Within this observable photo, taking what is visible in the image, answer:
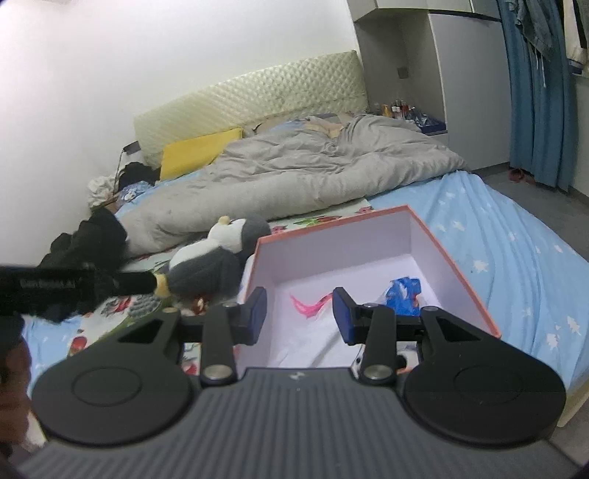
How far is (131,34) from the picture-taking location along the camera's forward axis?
147.4 centimetres

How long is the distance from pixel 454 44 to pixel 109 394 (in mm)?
2084

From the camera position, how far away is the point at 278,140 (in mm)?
1181

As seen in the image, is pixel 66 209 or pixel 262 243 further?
pixel 66 209

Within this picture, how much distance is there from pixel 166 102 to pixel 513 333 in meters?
2.33

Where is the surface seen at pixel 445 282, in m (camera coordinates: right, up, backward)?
(0.222, -0.084, -0.369)

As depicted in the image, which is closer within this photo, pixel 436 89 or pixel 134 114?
pixel 436 89

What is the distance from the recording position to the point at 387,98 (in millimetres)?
1893

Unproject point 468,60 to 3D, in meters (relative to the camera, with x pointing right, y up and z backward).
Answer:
(1.173, 1.157, -1.361)

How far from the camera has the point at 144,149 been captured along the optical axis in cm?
189.3

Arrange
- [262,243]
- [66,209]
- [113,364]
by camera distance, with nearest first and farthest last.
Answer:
[113,364] → [262,243] → [66,209]

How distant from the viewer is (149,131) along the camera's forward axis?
6.041 feet

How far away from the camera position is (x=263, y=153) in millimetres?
1127

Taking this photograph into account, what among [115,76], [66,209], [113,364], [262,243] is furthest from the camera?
[115,76]

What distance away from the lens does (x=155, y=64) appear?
1650 mm

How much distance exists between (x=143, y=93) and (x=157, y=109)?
21.7cm

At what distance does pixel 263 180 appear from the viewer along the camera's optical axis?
0.85 metres

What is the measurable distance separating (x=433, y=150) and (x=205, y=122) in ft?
5.30

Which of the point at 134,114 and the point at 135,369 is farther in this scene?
the point at 134,114

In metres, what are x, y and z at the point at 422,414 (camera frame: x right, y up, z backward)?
(0.024, -0.036, -0.040)

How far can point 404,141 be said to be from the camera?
997 millimetres

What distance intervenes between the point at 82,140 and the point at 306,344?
2340 millimetres

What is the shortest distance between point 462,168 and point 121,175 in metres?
2.20
